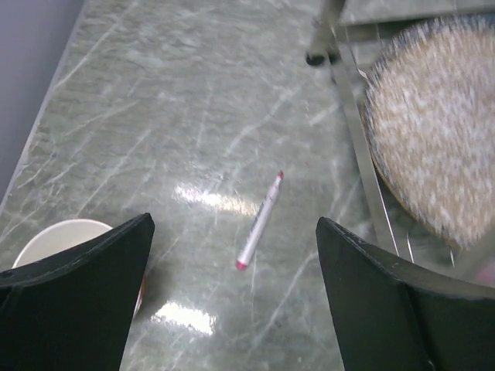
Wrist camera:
- Should the hand be moved left or right to match up with the white pen located at (264,214)?
= right
- How far into the scene is the white pen located at (264,214), counting from the camera (centimeters)?
= 32.7
